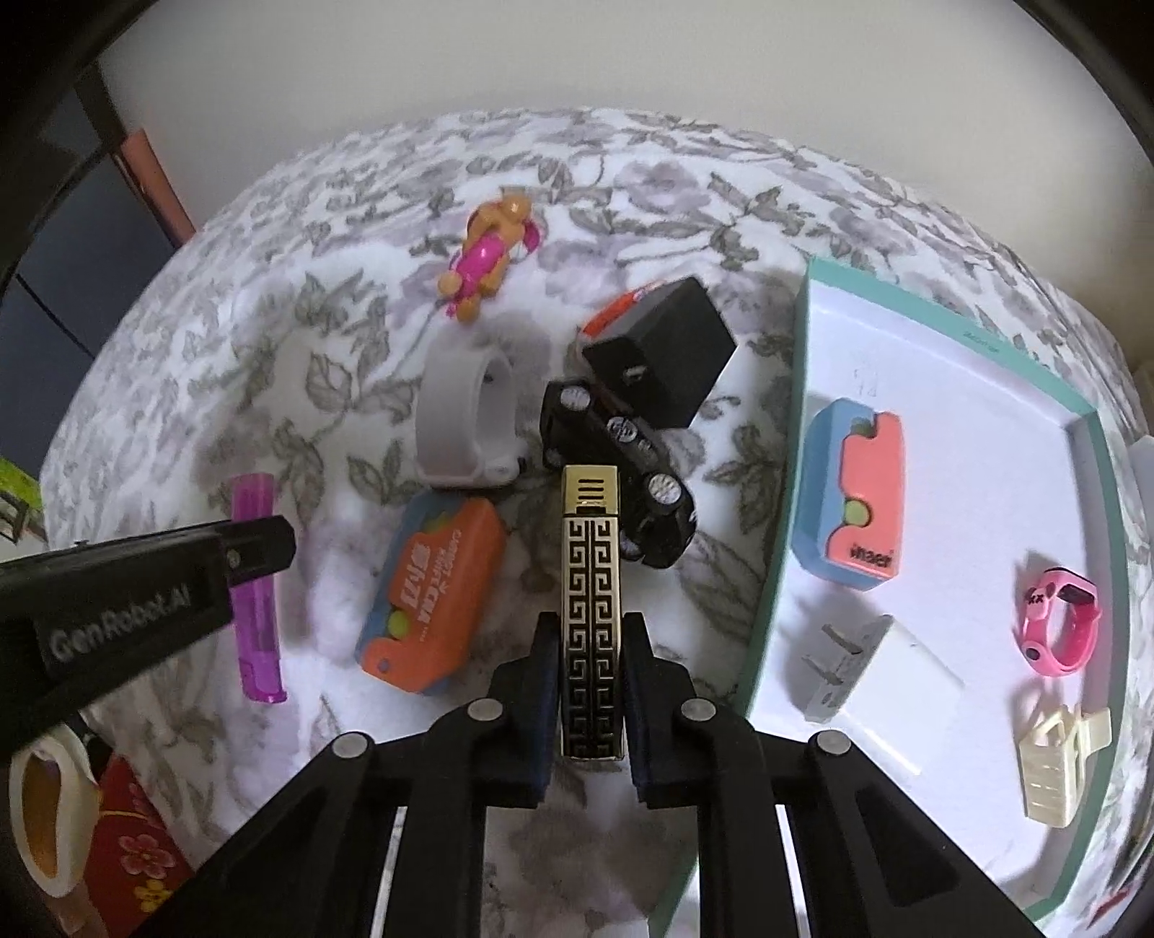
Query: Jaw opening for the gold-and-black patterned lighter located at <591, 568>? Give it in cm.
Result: 1.4 centimeters.
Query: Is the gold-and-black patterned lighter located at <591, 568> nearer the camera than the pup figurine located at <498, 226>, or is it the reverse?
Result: The gold-and-black patterned lighter.
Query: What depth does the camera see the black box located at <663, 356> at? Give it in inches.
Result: 5.6 inches.
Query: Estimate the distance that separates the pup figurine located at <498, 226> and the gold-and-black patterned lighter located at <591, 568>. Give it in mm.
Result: 184 millimeters.
